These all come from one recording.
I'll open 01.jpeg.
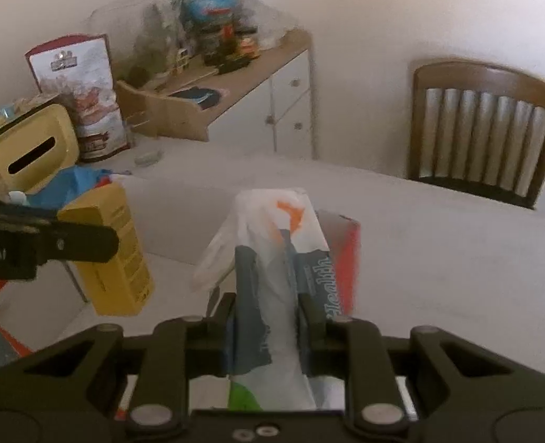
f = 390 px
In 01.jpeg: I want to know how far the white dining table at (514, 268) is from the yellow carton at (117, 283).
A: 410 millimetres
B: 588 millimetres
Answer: A: 410 millimetres
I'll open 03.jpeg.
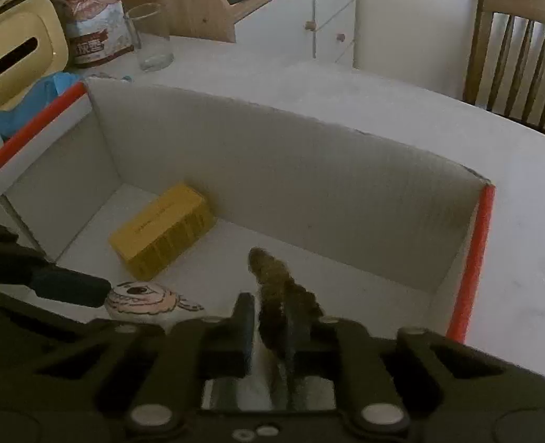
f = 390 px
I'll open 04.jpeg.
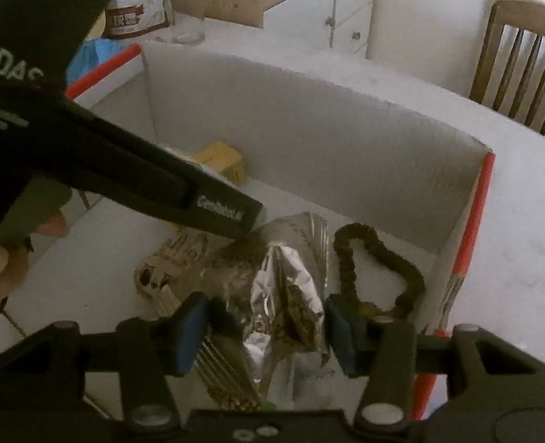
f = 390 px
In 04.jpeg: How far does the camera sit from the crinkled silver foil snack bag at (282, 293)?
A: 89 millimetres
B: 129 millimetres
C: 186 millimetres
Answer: B: 129 millimetres
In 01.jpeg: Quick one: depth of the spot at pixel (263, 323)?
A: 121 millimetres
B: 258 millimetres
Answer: A: 121 millimetres
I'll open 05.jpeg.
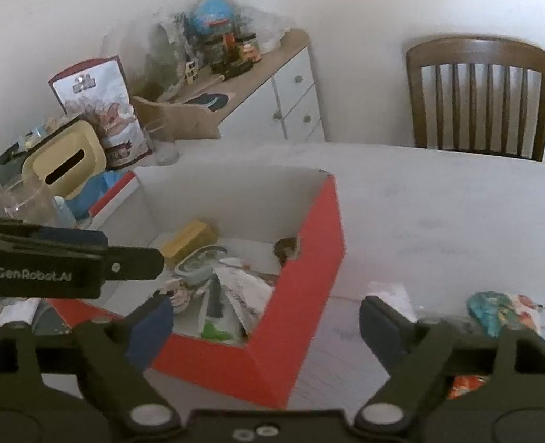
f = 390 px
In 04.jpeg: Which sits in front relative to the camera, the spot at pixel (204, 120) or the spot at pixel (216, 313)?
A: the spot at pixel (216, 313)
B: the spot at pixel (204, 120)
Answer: A: the spot at pixel (216, 313)
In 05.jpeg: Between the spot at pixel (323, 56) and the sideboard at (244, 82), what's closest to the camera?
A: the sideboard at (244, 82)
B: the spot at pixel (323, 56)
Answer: A: the sideboard at (244, 82)
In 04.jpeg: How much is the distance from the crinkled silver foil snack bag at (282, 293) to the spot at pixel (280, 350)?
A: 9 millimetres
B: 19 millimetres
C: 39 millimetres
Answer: B: 19 millimetres
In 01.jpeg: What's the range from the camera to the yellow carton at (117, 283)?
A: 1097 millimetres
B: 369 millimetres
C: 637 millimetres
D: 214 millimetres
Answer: D: 214 millimetres
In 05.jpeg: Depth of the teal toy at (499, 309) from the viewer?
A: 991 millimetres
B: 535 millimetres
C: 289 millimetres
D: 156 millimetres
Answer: C: 289 millimetres
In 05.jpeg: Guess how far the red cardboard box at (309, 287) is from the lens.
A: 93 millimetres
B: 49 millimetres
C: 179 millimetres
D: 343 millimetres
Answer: D: 343 millimetres
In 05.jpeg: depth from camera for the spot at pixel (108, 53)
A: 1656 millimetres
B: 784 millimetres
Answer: B: 784 millimetres
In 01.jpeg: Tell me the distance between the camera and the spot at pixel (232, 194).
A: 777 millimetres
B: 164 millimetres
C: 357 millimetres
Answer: C: 357 millimetres
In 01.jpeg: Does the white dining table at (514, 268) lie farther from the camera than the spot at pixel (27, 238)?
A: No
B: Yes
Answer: B: Yes
